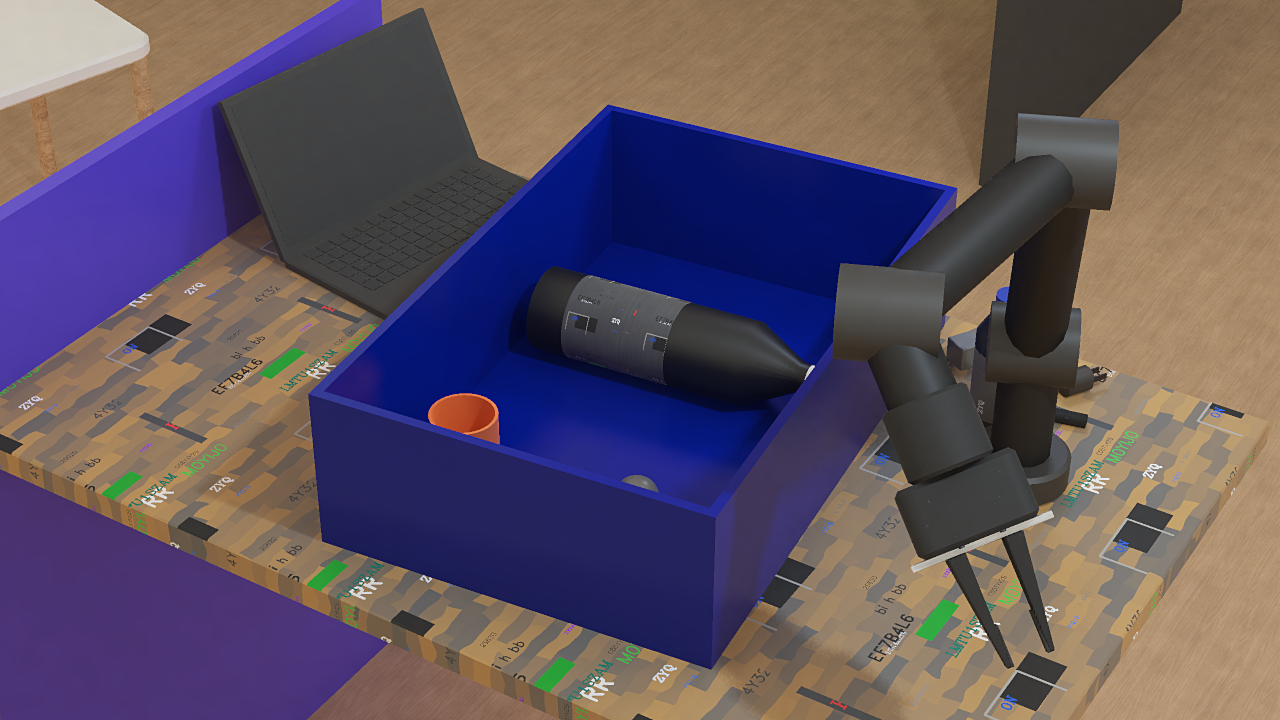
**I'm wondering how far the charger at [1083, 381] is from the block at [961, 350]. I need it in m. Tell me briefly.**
It's about 0.13 metres.

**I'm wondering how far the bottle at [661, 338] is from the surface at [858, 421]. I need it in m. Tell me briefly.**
It's about 0.22 metres.

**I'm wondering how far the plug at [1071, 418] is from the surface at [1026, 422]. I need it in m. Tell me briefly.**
It's about 0.15 metres.

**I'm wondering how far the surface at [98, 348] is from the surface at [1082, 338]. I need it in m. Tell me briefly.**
It's about 1.91 metres.

